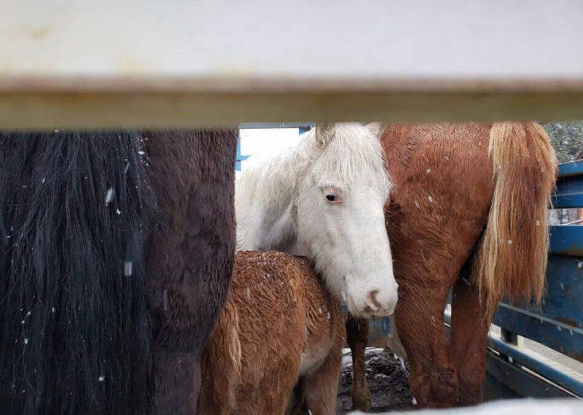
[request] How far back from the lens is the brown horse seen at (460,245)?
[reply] It's about 2.280 m away.
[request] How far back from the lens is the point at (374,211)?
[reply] It's about 2.067 m away.
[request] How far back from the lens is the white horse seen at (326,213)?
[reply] It's about 2.142 m away.
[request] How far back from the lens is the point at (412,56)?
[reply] It's about 0.981 m away.
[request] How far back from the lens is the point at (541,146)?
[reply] It's about 2.204 m away.
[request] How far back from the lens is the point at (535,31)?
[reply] It's about 0.985 m away.
